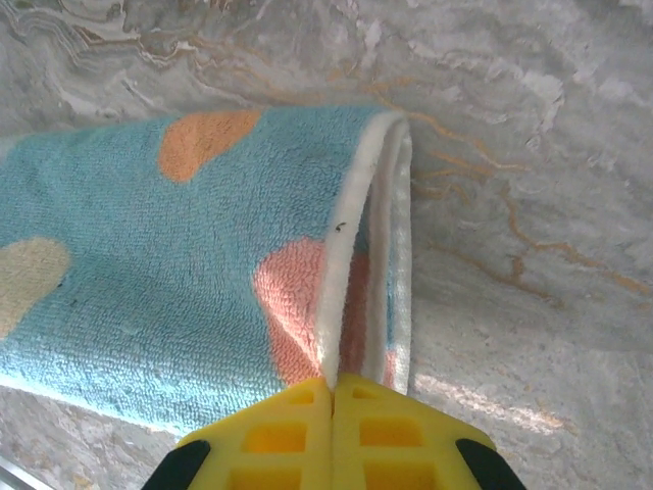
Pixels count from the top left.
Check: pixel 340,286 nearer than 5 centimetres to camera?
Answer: no
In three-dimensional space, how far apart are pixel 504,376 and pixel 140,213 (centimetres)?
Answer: about 13.9 centimetres
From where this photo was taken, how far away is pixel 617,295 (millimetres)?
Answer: about 122 millimetres
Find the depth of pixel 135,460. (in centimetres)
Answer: about 21.0 centimetres
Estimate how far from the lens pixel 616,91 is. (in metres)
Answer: about 0.117 metres
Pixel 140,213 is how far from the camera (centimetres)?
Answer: about 13.8 centimetres
